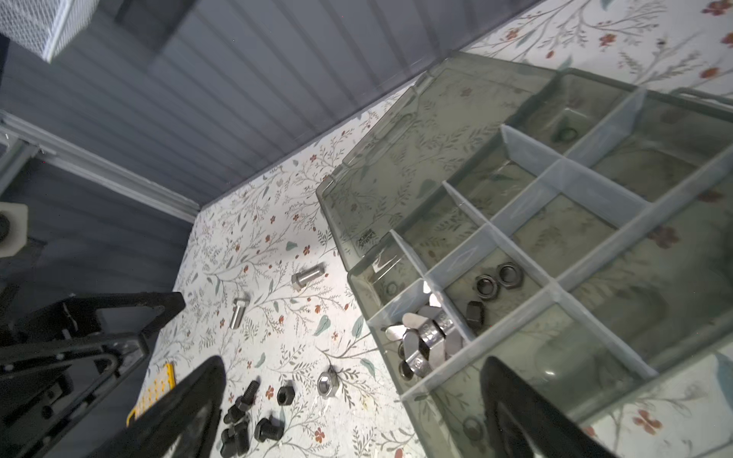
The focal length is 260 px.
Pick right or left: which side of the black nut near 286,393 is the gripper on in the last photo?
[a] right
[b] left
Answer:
[a]
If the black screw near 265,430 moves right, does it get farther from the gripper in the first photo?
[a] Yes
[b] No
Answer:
[b]
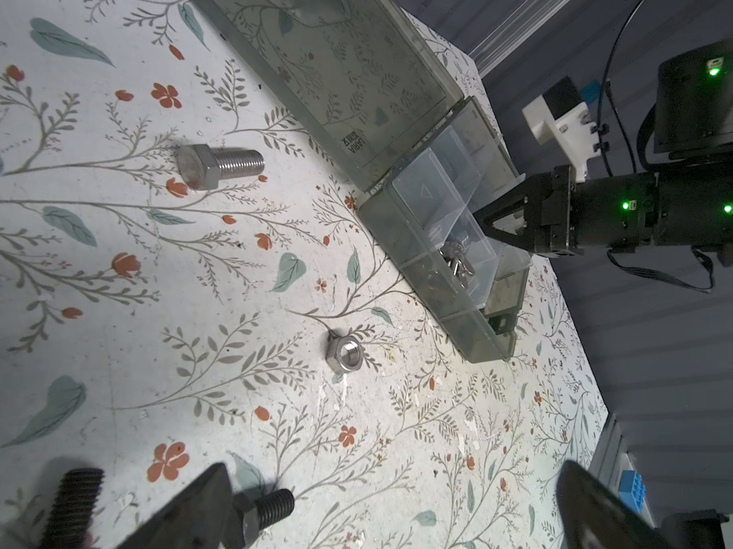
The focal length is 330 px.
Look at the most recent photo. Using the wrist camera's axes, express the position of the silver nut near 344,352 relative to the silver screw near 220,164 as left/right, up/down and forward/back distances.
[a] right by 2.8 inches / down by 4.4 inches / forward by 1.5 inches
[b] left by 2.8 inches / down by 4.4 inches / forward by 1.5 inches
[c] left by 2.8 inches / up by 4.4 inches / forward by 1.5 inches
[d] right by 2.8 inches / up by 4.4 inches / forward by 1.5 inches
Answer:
[a]
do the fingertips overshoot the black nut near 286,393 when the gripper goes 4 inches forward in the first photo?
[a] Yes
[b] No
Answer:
[b]
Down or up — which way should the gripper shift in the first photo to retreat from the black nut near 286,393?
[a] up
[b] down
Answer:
[a]
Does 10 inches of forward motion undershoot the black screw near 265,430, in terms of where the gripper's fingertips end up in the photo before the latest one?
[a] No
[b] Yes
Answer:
[a]
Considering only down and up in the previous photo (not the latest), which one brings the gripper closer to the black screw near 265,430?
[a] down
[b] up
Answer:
[a]
